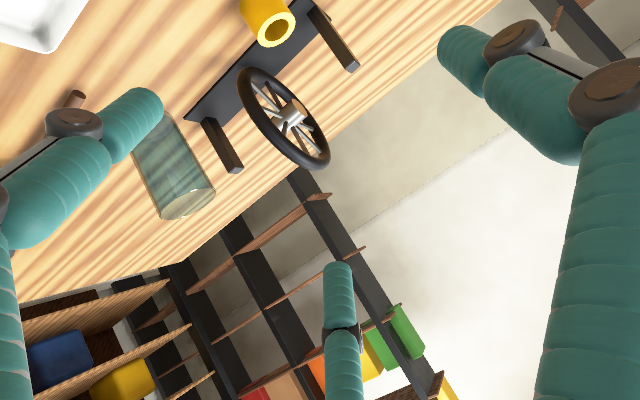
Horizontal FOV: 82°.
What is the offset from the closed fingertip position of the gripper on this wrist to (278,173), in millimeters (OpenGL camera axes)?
(-123, 61, -963)

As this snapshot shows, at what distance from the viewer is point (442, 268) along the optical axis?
3.06 m

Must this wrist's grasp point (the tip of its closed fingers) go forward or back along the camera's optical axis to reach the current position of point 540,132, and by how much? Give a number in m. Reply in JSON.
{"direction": "back", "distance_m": 0.090}

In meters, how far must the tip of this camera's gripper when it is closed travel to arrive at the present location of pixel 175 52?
0.41

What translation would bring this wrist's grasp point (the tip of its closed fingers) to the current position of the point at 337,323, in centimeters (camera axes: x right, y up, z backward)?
(1.2, -7.7, -0.7)

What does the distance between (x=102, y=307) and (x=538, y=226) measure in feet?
10.53

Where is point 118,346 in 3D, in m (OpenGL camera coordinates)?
(-1.799, -1.308, -3.313)

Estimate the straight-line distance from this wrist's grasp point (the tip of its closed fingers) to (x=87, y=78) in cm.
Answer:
42.0

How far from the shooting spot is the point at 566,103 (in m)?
0.07

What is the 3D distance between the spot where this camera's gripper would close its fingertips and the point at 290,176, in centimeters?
263.0

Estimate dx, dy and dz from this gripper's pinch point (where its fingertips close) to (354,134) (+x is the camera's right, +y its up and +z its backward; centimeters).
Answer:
(30.9, 56.1, -311.9)

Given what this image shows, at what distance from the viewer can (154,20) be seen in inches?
17.00

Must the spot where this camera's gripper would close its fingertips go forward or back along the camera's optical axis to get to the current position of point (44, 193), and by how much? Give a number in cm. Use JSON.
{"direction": "back", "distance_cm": 7.7}

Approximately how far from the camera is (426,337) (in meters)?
3.15

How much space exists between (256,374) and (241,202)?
3.35m

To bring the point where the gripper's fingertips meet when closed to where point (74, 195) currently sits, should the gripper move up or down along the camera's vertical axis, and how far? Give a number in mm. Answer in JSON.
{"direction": "down", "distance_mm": 18}

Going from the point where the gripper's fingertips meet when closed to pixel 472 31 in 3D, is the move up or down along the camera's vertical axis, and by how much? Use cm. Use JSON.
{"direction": "up", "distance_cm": 3.6}

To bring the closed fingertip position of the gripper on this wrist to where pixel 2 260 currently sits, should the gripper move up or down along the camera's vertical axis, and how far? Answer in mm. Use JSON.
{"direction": "down", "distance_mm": 32}

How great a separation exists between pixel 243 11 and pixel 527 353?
321.1 cm

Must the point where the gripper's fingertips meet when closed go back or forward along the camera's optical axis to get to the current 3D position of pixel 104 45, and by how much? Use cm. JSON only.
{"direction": "forward", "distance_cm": 25.9}
